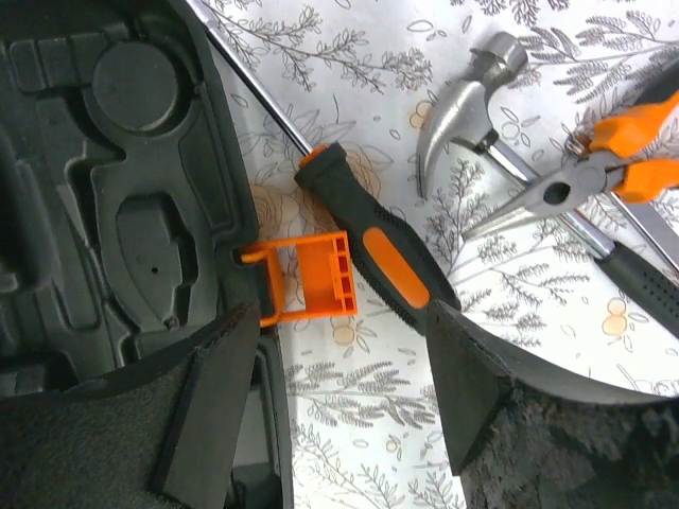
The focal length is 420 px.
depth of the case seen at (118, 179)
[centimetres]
17.9
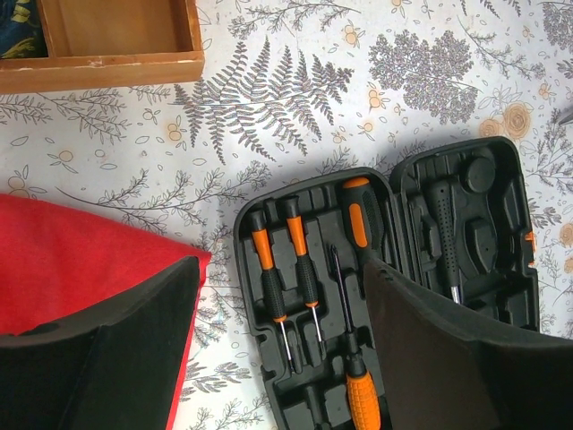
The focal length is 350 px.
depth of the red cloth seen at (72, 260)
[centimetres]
23.8
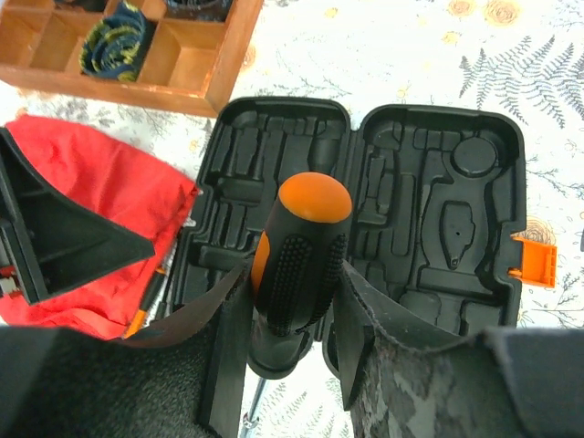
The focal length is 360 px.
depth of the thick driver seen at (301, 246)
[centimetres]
11.1
